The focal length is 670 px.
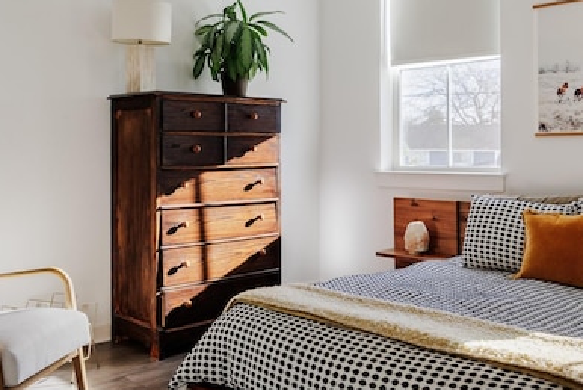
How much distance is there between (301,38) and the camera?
16.1 feet

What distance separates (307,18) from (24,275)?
2.75 m

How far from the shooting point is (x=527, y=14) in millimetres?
3991

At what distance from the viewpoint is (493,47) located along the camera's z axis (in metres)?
4.19

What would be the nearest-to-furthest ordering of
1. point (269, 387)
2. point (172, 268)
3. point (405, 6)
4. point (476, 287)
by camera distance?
point (269, 387) → point (476, 287) → point (172, 268) → point (405, 6)

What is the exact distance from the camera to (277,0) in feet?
15.5

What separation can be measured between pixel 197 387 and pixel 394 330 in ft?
2.94

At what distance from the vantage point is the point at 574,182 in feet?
12.7

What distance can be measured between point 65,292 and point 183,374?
3.46 feet

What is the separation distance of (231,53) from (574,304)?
2250 mm

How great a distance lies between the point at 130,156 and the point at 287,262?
163 cm

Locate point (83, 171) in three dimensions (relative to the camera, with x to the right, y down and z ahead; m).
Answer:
(-1.18, -0.13, 3.73)

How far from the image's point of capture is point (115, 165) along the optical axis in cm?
382

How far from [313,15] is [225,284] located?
222 centimetres

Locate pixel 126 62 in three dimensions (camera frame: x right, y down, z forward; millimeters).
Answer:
(-955, -763, 3791)

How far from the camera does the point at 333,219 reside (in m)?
5.04

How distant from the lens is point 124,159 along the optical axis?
375 centimetres

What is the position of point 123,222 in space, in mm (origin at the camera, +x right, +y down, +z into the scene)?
(-957, 158, 3776)

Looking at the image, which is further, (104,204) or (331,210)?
(331,210)

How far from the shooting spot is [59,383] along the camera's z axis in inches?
124

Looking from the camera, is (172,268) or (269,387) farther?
(172,268)

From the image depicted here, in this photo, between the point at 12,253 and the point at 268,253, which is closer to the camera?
the point at 12,253

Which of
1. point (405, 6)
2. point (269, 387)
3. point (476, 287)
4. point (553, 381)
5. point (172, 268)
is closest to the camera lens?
point (553, 381)
